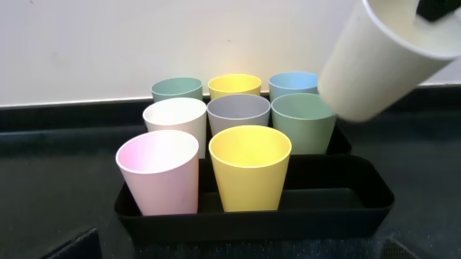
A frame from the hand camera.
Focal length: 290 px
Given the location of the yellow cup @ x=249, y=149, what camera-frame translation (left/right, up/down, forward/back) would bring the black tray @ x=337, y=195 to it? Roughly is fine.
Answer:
Left: 0.10 m, up: 0.05 m, back: 0.03 m
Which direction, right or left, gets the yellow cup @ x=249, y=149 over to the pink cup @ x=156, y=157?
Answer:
Left
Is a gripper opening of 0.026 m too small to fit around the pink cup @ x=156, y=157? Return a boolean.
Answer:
True
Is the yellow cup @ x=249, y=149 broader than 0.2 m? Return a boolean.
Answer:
False
